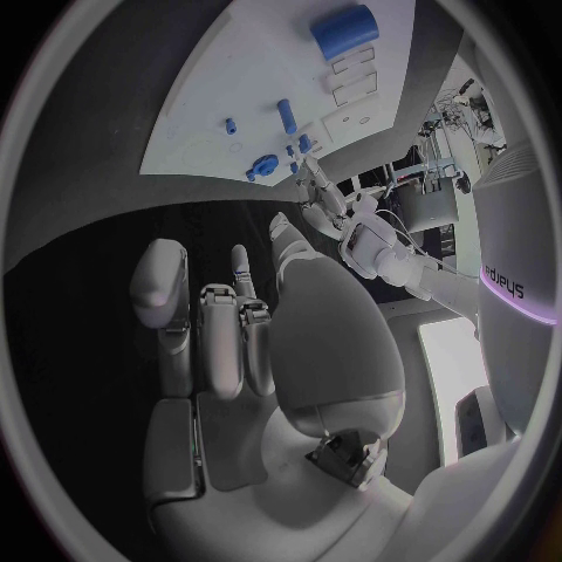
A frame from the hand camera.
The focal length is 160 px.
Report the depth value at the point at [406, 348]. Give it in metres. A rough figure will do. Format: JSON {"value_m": 1.76}
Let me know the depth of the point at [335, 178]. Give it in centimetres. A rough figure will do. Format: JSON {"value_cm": 62}
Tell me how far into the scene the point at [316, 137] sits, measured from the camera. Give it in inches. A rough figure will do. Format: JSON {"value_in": 11}
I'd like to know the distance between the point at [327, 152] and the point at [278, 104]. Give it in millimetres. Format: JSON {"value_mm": 254}
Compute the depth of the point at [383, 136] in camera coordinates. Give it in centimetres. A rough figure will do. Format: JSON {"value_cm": 31}
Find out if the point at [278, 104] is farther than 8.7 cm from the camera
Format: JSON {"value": true}
